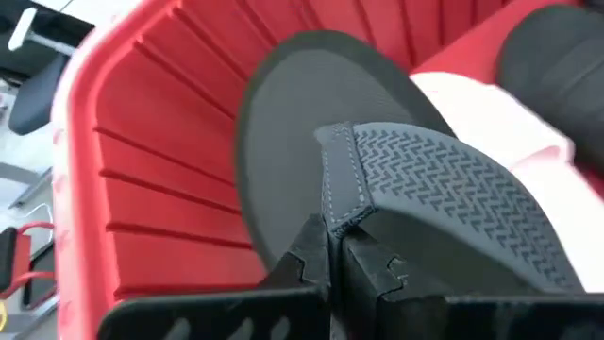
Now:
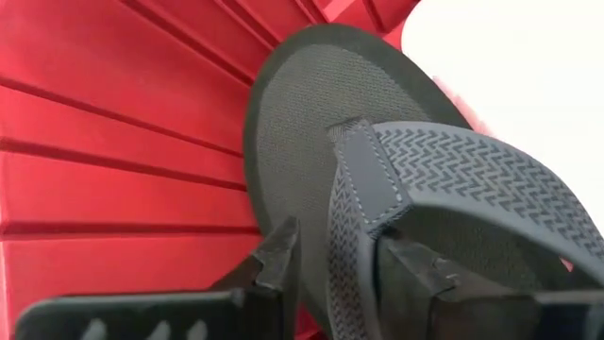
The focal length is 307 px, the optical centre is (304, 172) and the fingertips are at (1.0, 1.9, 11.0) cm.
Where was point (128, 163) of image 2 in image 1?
[158, 186]
